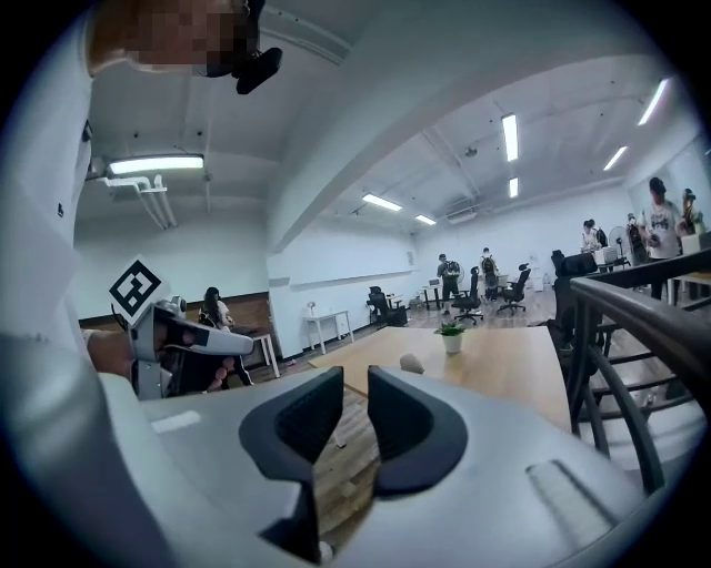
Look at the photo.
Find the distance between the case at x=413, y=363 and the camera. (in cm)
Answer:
Approximately 66.0 centimeters.
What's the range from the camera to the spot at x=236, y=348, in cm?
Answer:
Approximately 17.7 centimeters.
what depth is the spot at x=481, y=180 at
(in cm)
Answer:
About 356.6 centimeters.
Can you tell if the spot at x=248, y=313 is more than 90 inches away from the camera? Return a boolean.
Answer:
True
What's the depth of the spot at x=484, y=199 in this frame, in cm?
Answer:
Depth: 418.9 centimeters.
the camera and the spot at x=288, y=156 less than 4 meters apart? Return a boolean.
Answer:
True
